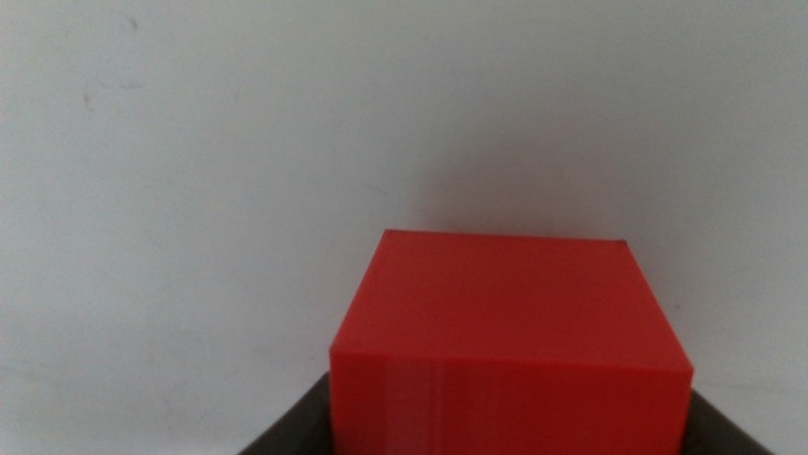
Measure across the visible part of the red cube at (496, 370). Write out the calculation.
True span ~ 5.2 cm
Edges: (331, 370), (692, 370)
Span in pixels = 692 - 331 = 361 px
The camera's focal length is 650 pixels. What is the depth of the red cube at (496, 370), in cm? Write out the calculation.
Depth = focal length * true span / span in pixels = 650 * 5.2 / 361 = 9.4 cm
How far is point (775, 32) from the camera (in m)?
0.137
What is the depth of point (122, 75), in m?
0.144
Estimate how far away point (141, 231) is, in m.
0.158
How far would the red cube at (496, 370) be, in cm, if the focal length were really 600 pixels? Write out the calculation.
Depth = focal length * true span / span in pixels = 600 * 5.2 / 361 = 8.6 cm
